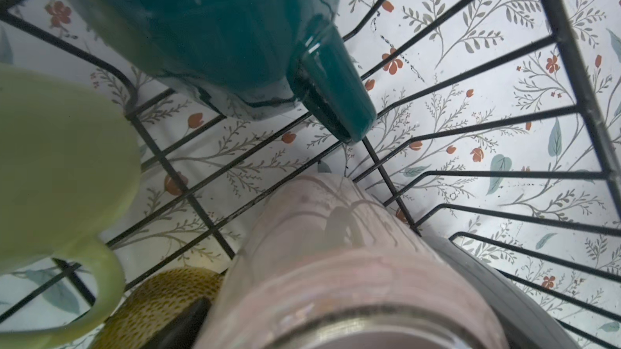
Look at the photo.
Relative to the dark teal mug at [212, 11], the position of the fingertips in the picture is lower.
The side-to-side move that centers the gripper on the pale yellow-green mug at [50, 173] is 4 inches left.
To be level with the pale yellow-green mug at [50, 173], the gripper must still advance 1 inch.
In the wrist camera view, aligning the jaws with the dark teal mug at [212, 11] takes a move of 1 inch left and 4 inches up.
